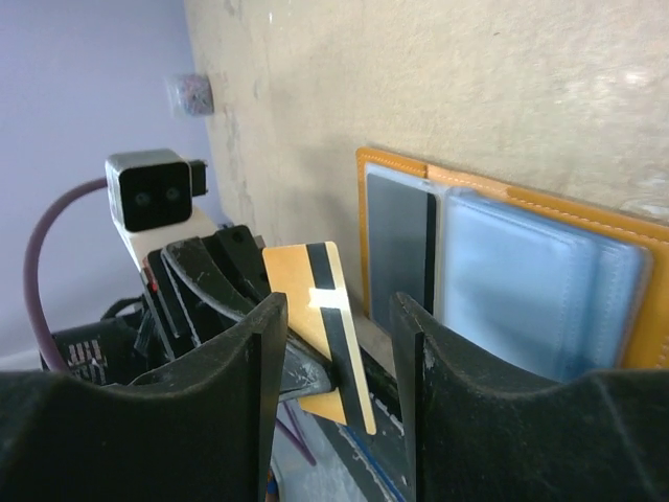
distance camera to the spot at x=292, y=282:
18.7 centimeters
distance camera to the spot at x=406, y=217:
18.3 centimeters
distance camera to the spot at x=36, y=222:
62.7 centimeters
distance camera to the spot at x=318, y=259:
17.4 centimeters
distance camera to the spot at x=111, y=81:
62.1 centimeters
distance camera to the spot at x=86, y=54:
60.0 centimeters
